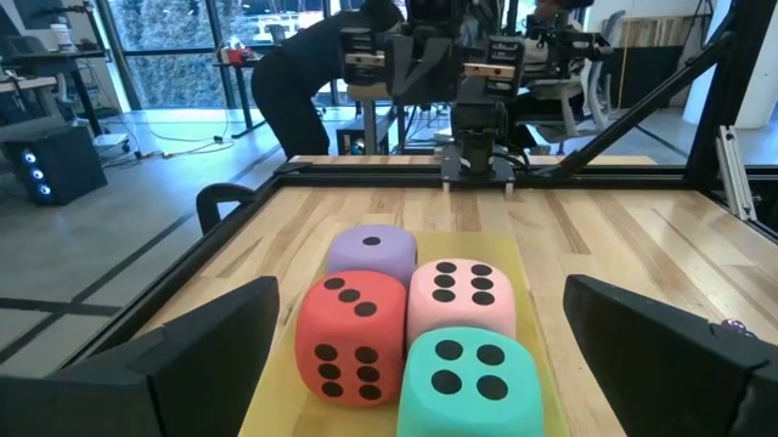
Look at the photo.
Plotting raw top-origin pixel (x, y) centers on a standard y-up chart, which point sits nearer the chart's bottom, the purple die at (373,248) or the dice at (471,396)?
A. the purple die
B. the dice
A
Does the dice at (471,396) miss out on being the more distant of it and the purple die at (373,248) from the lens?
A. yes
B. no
A
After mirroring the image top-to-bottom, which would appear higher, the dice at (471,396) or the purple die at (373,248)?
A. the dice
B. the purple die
A
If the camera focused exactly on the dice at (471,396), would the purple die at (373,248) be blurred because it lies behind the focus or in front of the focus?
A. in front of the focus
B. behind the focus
B
